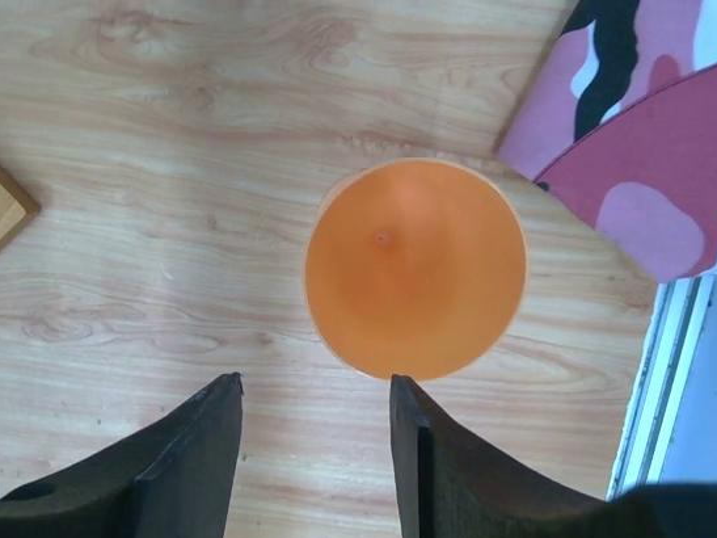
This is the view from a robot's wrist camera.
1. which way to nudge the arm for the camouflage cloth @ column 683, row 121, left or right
right
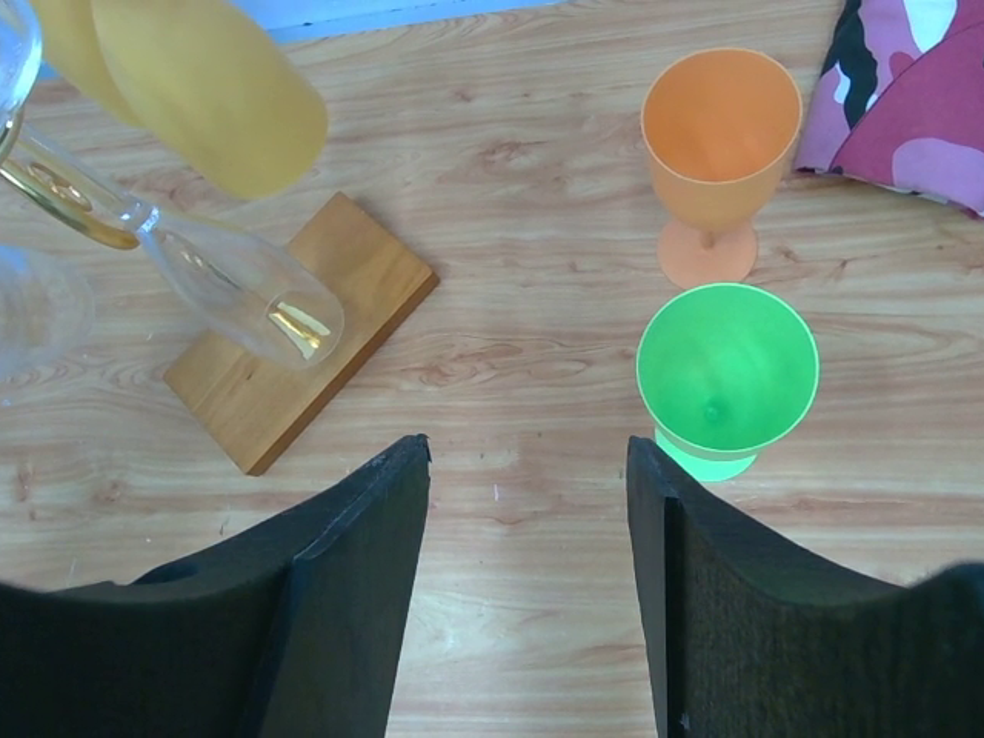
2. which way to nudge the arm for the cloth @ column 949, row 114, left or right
right
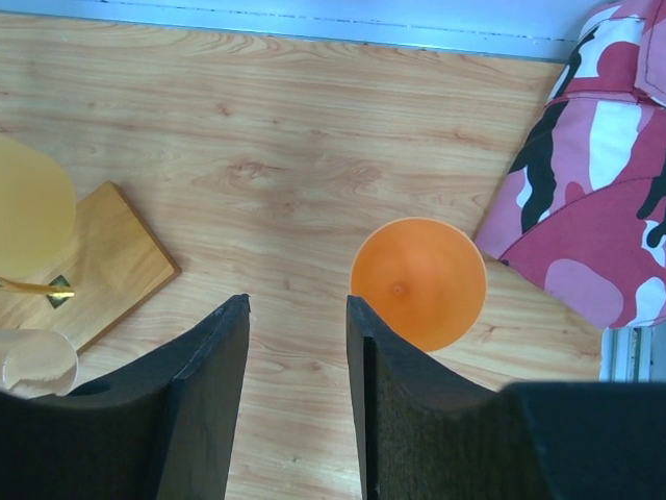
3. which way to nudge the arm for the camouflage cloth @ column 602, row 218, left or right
right
